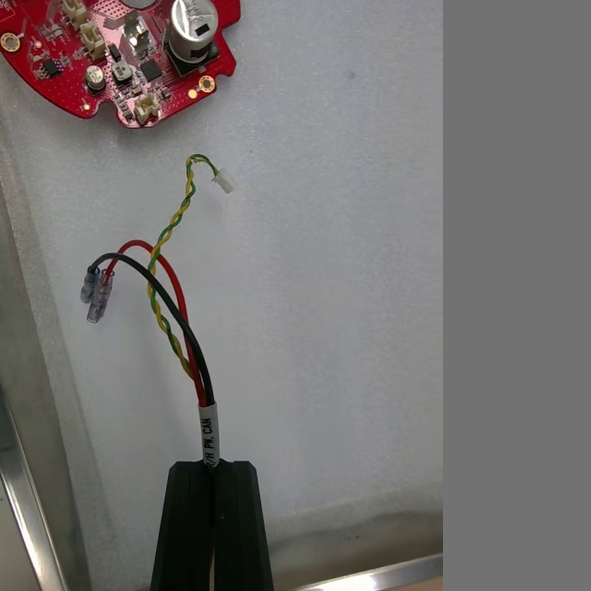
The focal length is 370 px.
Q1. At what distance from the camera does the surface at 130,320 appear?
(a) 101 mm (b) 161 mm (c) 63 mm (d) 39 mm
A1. b

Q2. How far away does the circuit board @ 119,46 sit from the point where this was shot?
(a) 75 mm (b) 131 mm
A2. b

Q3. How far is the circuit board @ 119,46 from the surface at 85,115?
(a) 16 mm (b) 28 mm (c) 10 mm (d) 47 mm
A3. b

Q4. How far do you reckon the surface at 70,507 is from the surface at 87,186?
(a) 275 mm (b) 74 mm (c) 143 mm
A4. c

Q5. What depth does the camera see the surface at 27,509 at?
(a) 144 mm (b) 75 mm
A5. a

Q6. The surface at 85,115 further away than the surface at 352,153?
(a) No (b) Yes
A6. a

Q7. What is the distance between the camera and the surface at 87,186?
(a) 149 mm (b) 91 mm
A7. a

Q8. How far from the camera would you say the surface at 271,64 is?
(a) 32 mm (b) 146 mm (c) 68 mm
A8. b

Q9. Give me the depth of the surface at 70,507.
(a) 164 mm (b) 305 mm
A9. a

